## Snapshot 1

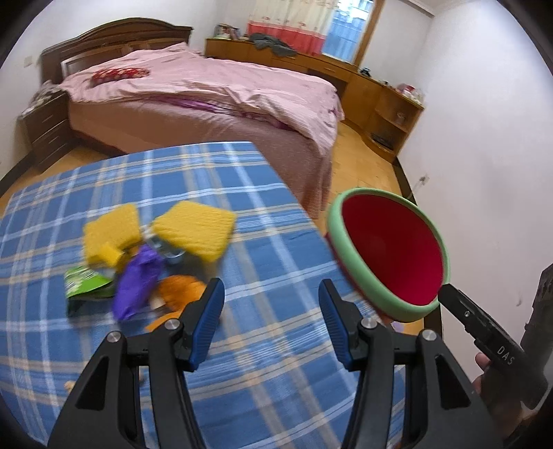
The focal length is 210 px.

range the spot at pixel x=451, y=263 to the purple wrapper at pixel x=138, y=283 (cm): 131.1
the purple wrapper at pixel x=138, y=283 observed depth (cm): 15.1
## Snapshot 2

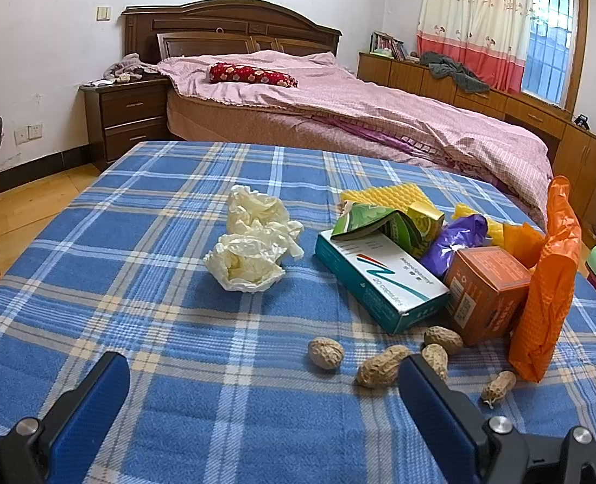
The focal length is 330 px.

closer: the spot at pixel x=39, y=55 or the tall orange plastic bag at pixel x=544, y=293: tall orange plastic bag at pixel x=544, y=293
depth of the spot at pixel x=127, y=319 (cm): 16.6
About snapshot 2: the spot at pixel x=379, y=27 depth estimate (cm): 331.6
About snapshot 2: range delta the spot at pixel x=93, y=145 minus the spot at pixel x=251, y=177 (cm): 127.0
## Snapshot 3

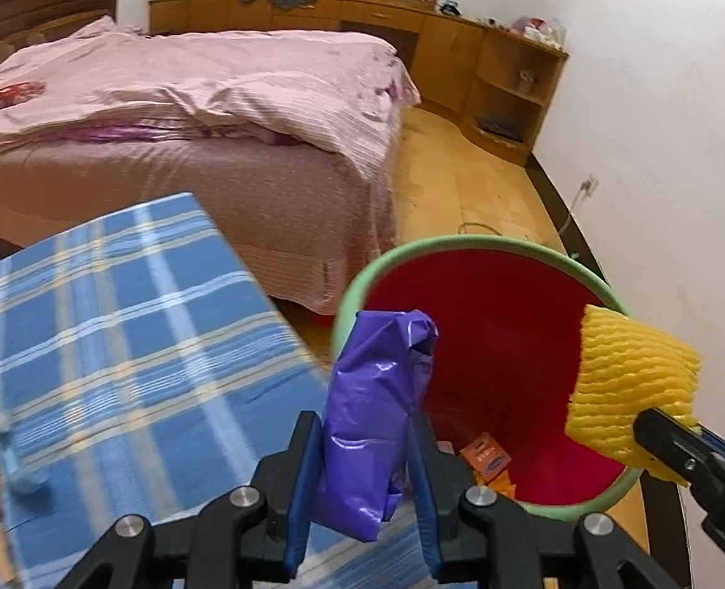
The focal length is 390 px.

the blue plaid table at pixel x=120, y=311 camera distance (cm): 23.7
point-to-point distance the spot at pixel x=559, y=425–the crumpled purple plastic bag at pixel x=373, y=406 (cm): 30.1
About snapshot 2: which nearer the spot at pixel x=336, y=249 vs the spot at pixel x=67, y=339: spot at pixel x=67, y=339
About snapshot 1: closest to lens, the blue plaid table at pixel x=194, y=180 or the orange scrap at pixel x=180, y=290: orange scrap
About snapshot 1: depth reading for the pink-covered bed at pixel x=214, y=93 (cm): 73.0
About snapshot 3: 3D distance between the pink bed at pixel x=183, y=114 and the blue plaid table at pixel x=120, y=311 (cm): 62.6
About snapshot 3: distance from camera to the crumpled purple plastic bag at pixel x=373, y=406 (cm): 11.5
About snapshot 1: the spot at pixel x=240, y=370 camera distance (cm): 15.2
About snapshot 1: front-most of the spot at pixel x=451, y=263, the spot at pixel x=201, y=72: spot at pixel x=451, y=263
